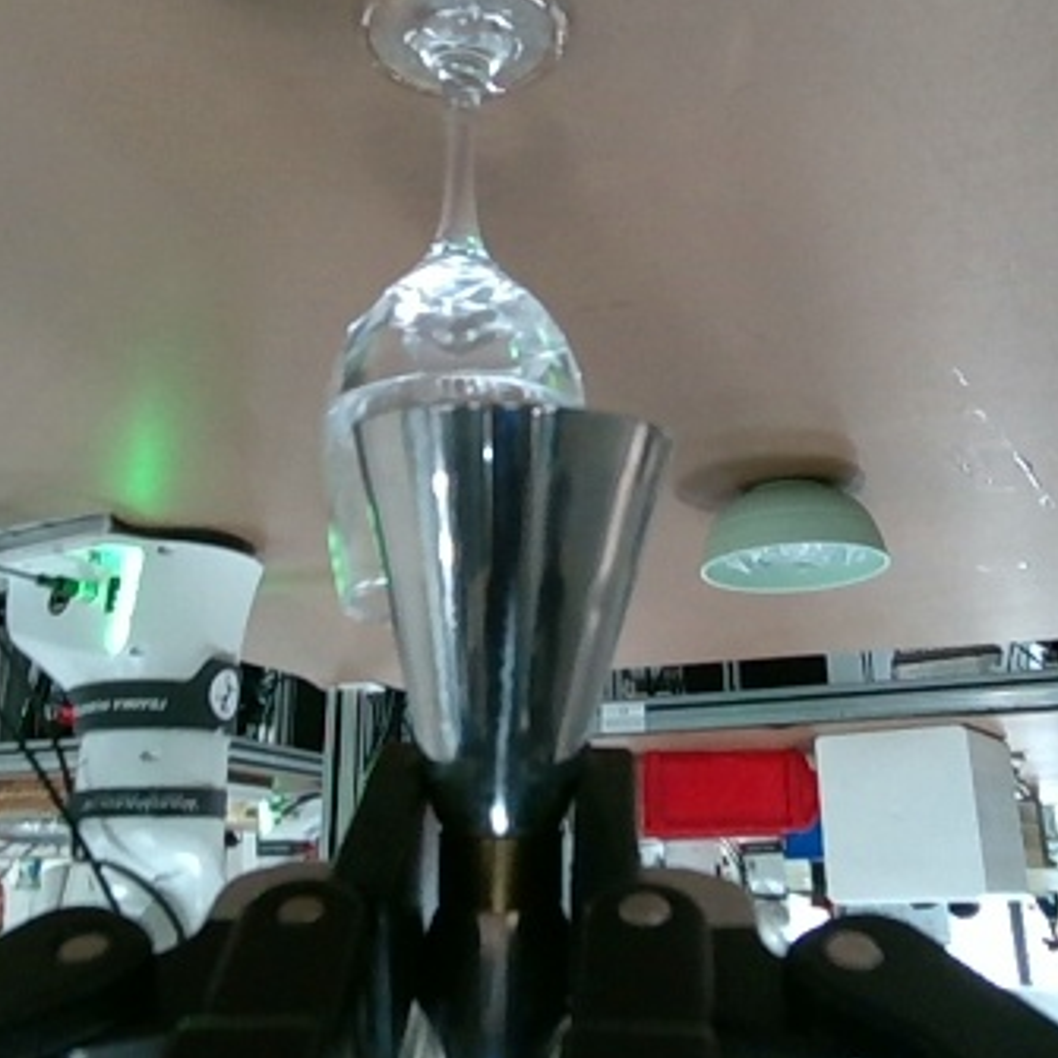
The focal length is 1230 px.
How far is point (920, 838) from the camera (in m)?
2.141
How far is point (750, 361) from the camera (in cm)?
67.9
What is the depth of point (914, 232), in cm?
54.8
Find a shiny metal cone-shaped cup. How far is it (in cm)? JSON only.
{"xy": [510, 513], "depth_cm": 14.0}
